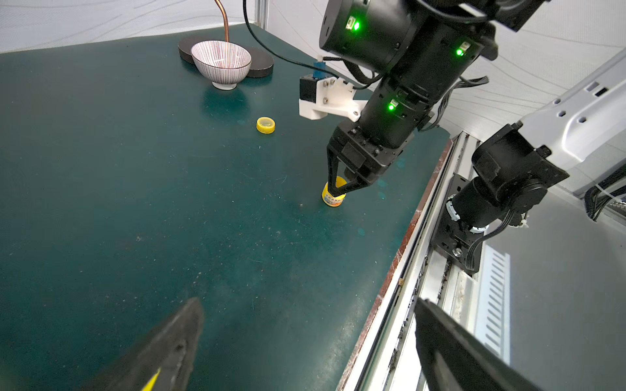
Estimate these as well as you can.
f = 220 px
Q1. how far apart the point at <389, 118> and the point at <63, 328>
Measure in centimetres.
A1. 33.7 cm

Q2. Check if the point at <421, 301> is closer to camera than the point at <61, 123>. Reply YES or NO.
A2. YES

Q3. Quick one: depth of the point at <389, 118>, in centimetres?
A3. 20.6 cm

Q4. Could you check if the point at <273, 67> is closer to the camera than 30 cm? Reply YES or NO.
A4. NO

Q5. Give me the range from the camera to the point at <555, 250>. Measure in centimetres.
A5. 37.5 cm

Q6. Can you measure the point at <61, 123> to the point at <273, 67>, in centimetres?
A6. 41.5 cm

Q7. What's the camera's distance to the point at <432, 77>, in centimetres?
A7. 17.2 cm

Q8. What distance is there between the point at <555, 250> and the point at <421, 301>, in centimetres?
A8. 48.1 cm

